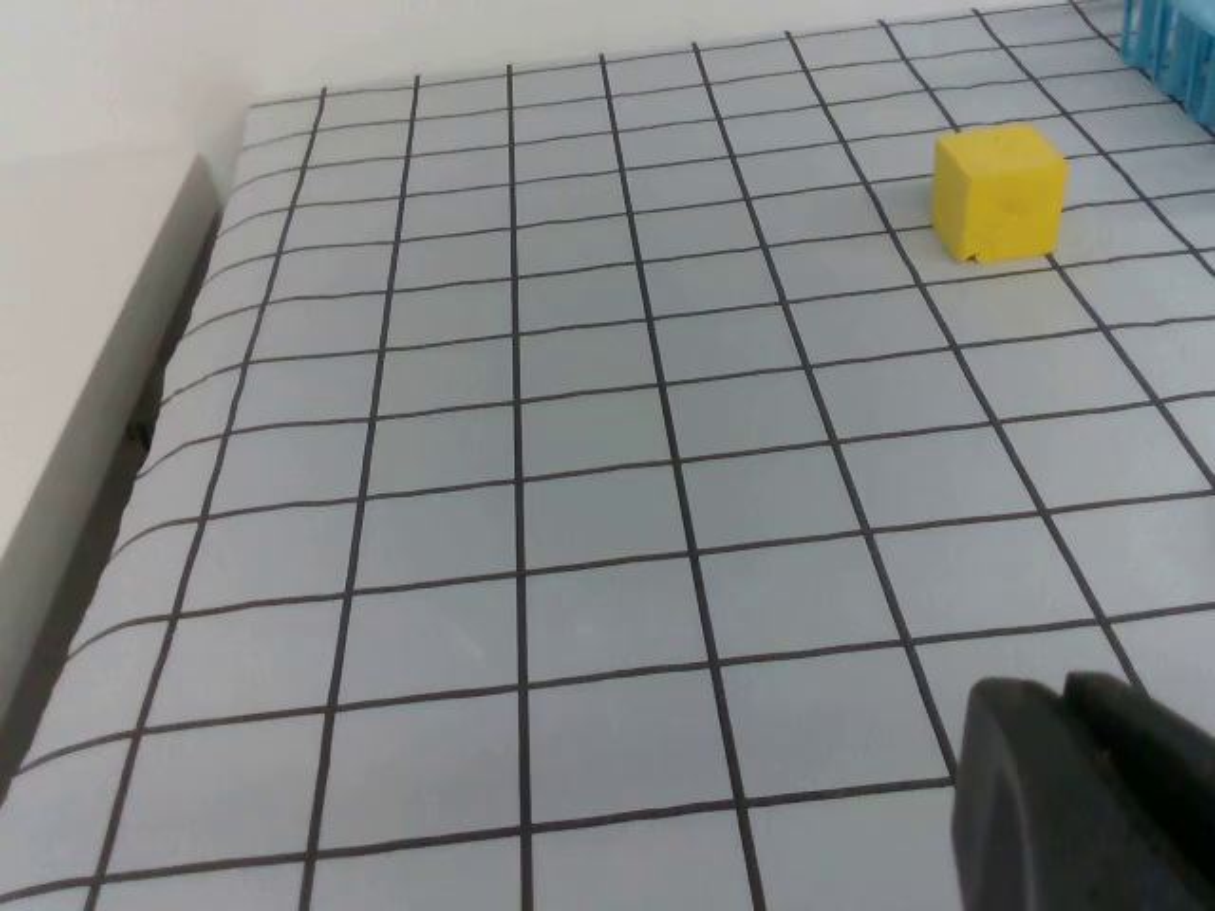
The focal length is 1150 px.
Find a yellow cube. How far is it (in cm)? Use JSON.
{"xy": [1001, 190], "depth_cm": 42.4}
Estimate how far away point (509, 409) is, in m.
0.403
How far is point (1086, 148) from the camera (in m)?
0.508
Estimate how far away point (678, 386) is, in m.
0.403
